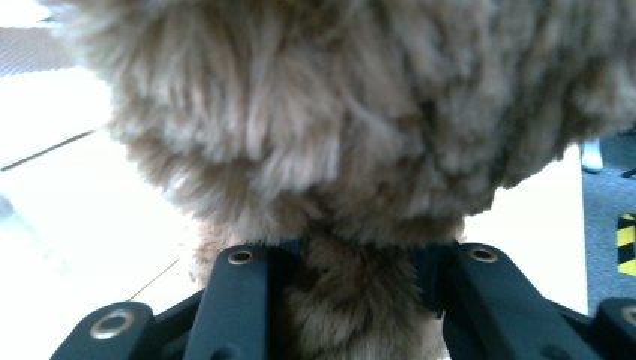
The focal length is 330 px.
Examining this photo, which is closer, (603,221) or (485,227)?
(485,227)

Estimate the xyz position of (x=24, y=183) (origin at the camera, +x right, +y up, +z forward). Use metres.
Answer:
(-0.285, -0.004, 0.315)

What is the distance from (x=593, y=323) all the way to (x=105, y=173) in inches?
14.98

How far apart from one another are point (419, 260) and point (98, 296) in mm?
239

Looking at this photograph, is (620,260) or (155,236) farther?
(620,260)

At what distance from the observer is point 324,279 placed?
7.1 centimetres

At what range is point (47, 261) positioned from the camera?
0.806ft

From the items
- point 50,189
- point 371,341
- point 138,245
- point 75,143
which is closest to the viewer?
point 371,341

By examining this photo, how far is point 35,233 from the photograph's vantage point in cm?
26.7

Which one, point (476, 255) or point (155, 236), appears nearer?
point (476, 255)

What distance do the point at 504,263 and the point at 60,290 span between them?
0.279m

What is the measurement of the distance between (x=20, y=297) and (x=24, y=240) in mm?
60

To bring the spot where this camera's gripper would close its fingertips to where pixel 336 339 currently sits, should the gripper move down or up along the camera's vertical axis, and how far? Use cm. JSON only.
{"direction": "down", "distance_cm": 2.6}

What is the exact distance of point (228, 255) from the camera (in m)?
0.073

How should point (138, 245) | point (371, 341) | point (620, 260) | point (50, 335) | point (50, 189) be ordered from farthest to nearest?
1. point (620, 260)
2. point (50, 189)
3. point (138, 245)
4. point (50, 335)
5. point (371, 341)

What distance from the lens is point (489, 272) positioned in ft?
0.212

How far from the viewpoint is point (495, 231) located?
27.5 cm

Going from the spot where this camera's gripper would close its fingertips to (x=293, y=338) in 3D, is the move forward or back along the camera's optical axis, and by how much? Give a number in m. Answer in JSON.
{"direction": "back", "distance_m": 0.045}

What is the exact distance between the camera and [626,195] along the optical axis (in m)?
1.278

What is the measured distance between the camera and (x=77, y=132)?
15.32 inches

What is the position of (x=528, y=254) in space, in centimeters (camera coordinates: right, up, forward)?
(16.8, -5.9, 25.8)

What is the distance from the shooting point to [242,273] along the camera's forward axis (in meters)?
0.066

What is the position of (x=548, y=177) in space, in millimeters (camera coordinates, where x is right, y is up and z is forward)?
(241, 2, 338)

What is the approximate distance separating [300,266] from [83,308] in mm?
221

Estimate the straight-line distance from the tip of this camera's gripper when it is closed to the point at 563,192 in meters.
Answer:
0.311

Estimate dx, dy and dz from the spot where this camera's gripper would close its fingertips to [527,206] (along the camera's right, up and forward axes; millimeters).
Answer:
(186, -18, 189)

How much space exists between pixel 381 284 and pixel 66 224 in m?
0.306
